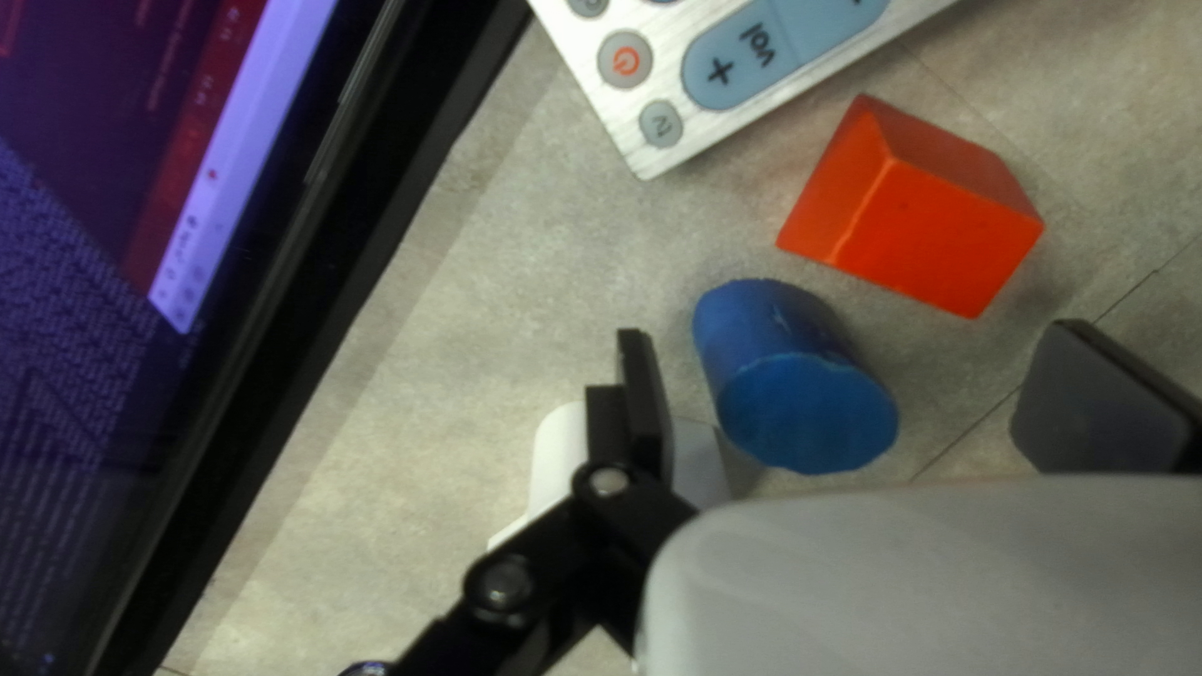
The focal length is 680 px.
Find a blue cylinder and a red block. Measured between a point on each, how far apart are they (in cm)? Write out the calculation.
Blue cylinder: pixel (802, 400), depth ≈ 14.9 cm
Red block: pixel (921, 206), depth ≈ 13.6 cm
Difference in the image plane ≈ 4.5 cm
Depth difference = 14.9 - 13.6 = 1.3 cm
Total distance = √(difference in the image plane² + depth difference²) = √(4.5² + 1.3²) = 4.7 cm
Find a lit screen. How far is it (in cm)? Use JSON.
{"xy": [138, 189], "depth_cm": 15.5}
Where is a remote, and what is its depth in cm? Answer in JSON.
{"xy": [751, 64], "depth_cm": 13.0}
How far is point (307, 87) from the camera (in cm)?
13.5
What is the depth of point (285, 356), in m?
0.180
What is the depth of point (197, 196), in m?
0.152
